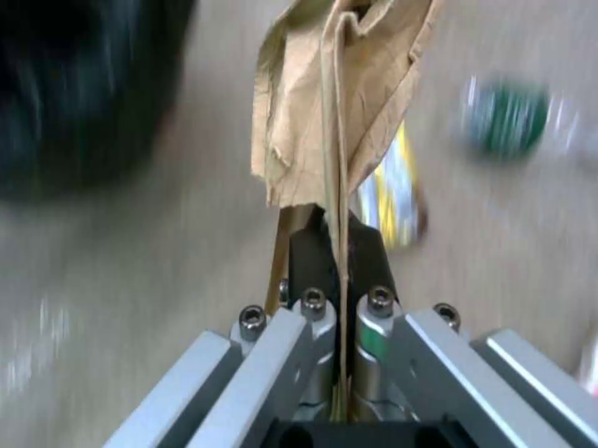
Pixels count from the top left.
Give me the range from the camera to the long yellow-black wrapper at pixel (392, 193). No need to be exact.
roughly 0.32m
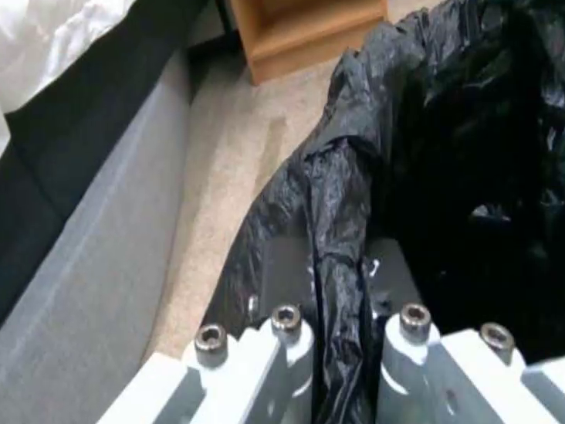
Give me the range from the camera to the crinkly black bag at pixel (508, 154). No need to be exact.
roughly 0.17m
